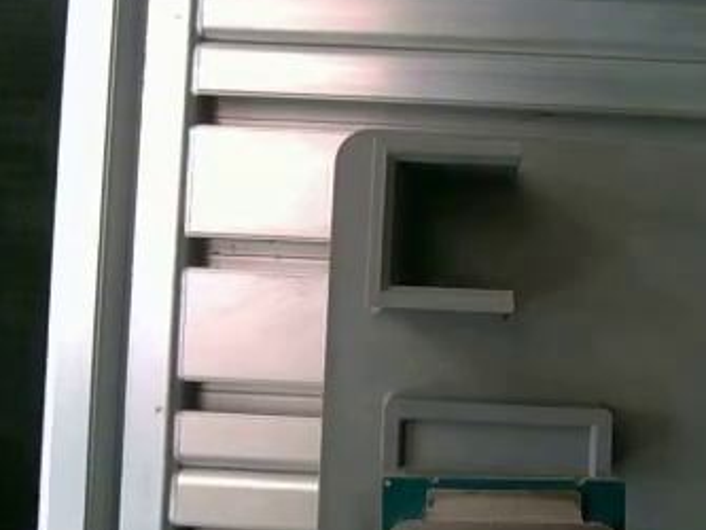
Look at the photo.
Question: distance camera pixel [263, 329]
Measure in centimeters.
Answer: 23.8 centimeters

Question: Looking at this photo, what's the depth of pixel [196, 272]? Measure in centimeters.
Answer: 24.1 centimeters

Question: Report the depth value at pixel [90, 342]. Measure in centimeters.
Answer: 24.3 centimeters

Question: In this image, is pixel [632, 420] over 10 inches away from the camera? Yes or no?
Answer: no

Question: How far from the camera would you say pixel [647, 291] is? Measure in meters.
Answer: 0.218 meters

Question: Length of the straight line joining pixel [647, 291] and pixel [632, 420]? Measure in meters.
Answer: 0.035 meters

